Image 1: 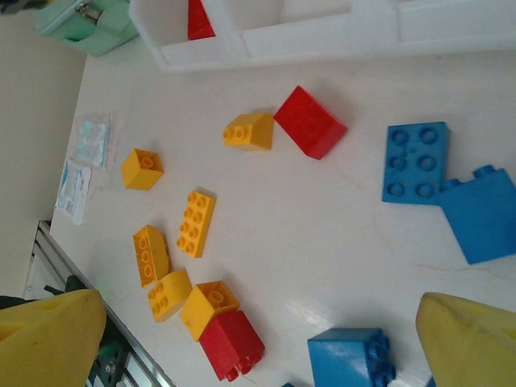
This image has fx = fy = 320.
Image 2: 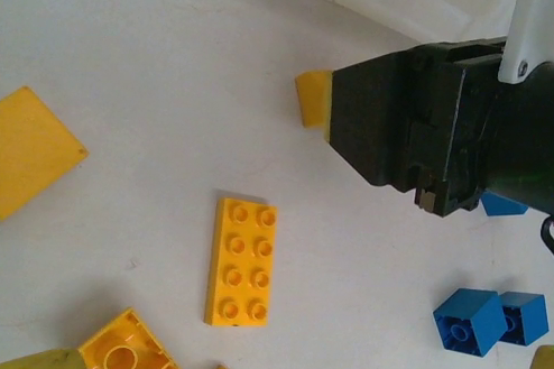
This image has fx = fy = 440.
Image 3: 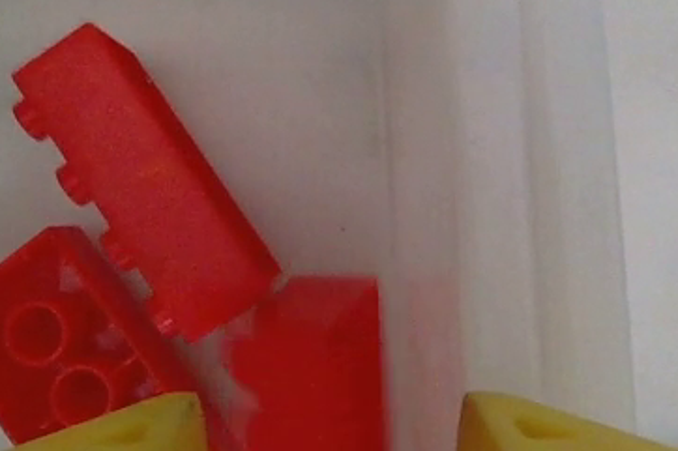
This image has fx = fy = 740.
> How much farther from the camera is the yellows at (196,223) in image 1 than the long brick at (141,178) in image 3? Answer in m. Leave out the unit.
0.178
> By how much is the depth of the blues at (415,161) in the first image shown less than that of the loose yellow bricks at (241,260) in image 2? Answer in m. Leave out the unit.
0.044
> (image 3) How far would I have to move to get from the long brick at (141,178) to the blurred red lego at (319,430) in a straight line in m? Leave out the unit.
0.059
